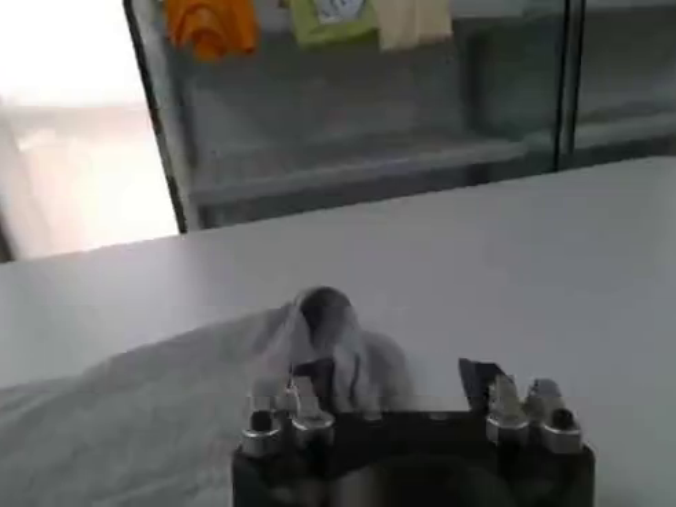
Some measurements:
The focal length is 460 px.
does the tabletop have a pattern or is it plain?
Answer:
The tabletop is plain, with no visible pattern.
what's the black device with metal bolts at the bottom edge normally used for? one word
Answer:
Gripping
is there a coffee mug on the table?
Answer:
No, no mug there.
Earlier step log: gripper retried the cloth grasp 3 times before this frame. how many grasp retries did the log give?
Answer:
The log gave 3 retries.
Range to the spot at (481, 131)? Measure in inches.
Answer:
About 56.4 inches
depth from camera for the shirt @ (121, 412)
Measure in inches.
Answer:
About 10.5 inches
distance from camera to the spot at (135, 407)? Measure in inches.
Answer:
About 10.6 inches
